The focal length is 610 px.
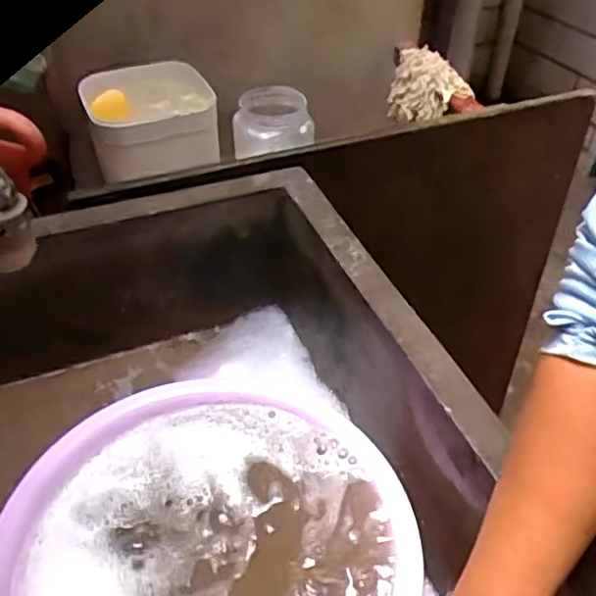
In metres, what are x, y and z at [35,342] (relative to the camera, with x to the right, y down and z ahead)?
(-0.325, 0.055, 0.755)

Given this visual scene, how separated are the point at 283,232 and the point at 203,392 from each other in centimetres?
24.0

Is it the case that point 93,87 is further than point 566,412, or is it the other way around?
point 93,87

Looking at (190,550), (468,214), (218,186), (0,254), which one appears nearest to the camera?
(0,254)

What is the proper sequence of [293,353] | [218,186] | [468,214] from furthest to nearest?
[468,214], [293,353], [218,186]

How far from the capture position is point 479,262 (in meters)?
1.058

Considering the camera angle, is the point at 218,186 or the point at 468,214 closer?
the point at 218,186

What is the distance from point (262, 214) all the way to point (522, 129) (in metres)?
0.449

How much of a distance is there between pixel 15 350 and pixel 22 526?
287 mm

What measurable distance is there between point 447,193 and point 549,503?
669mm

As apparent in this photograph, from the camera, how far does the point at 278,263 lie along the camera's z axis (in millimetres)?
791

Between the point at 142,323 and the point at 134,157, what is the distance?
212mm

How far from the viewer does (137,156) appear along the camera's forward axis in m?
0.765

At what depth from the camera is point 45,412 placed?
738 millimetres

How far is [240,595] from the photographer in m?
0.489

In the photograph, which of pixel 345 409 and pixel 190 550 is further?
pixel 345 409

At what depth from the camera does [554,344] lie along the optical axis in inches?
13.04

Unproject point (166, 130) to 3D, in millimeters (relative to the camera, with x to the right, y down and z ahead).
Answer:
(-157, -200, 727)

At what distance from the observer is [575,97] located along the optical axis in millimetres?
929

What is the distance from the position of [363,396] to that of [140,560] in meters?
0.269

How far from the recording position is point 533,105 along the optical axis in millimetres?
914

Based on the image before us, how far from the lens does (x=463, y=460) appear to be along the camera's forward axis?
0.489m

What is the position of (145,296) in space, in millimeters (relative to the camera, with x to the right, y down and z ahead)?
(-189, -2, 756)
